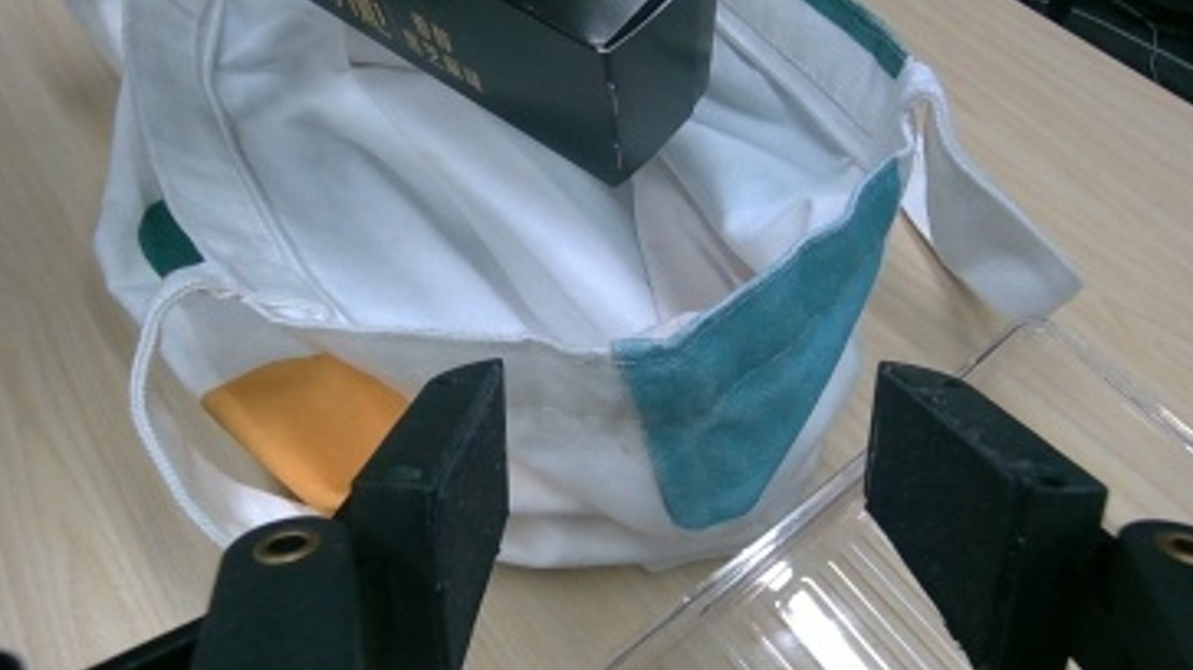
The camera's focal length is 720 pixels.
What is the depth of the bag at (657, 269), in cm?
22.5
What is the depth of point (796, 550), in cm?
23.0
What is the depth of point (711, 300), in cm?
27.0
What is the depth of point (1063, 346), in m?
0.28
